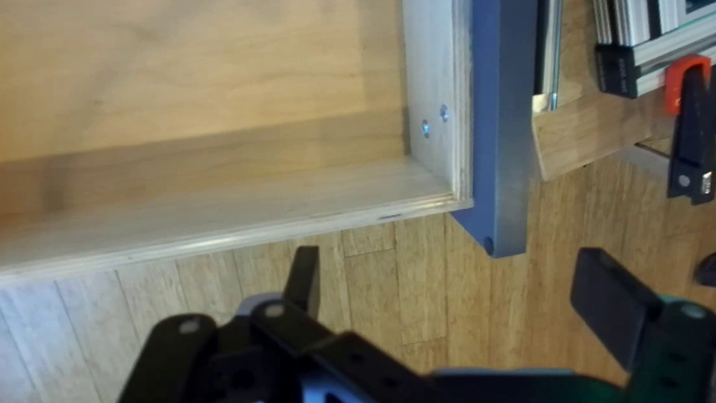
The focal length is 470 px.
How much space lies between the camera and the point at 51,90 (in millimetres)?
293

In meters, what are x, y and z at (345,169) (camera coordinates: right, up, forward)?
(-0.009, 0.022, 0.330)

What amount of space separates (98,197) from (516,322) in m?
1.242

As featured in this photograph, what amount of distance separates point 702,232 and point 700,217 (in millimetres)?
48

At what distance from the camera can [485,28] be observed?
22.8 cm

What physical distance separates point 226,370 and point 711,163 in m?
0.371

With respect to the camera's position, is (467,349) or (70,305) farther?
(467,349)

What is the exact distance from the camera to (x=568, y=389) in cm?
9.0

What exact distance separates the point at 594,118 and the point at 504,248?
19.2 cm

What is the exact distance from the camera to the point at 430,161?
30.2 centimetres

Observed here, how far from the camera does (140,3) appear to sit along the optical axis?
11.21 inches

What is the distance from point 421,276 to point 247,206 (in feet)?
3.273

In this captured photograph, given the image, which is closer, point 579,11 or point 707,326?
point 707,326

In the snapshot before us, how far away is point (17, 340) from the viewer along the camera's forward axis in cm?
102.5

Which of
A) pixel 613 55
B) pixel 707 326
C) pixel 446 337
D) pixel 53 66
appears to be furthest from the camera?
pixel 446 337

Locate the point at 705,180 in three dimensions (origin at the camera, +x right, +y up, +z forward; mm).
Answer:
(252, 15, 345)

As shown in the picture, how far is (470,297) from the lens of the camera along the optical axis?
4.192ft

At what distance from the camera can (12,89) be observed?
28.9cm

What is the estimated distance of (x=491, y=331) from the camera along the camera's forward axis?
1.326 metres

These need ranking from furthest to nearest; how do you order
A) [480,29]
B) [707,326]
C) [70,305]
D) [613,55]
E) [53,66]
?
1. [70,305]
2. [613,55]
3. [53,66]
4. [480,29]
5. [707,326]

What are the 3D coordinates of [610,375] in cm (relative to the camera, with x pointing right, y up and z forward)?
(78.9, -54.4, 147.0)

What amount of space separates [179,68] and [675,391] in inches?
11.88

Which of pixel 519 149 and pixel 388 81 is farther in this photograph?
pixel 388 81
